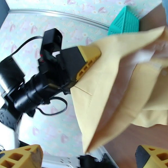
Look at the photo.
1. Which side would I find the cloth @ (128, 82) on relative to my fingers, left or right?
Looks like right.
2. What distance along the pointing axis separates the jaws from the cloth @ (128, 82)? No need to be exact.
Close to 8 centimeters.
